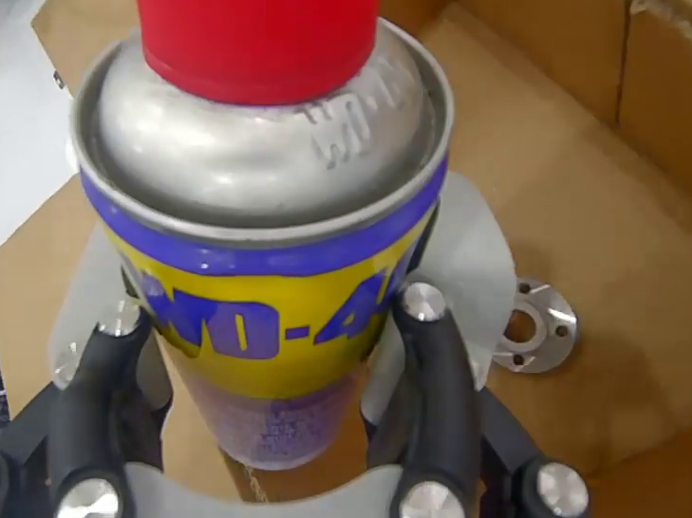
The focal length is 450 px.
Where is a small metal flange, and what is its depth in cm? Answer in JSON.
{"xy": [532, 327], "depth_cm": 26.3}
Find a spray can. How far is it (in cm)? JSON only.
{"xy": [257, 194], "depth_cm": 6.6}
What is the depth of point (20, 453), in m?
0.075
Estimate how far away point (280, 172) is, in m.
0.066
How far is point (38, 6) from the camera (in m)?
1.948
